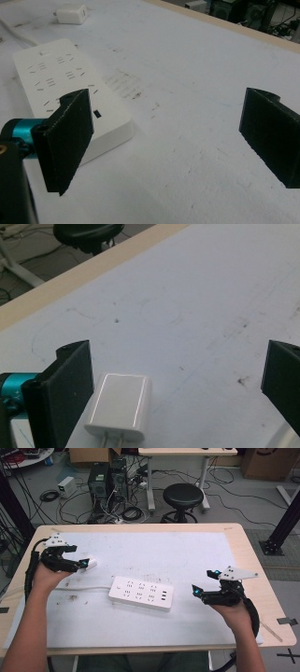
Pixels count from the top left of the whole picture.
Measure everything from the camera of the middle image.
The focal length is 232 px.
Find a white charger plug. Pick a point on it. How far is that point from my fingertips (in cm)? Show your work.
Where the fingertips would meet: pixel (177, 366), depth ≈ 11.4 cm
White charger plug: pixel (119, 403), depth ≈ 18.4 cm
Ahead = object depth − fingertip depth = 18.4 − 11.4 = 7.0 cm
Right of the fingertips ≈ -4.0 cm
Down from the fingertips ≈ 3.4 cm
Distance = √(ahead² + right² + down²) = √(7.0² + (-4.0)² + 3.4²) = 8.7 cm
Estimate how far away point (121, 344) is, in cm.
25.8
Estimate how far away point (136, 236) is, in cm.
41.5
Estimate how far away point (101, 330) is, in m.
0.272
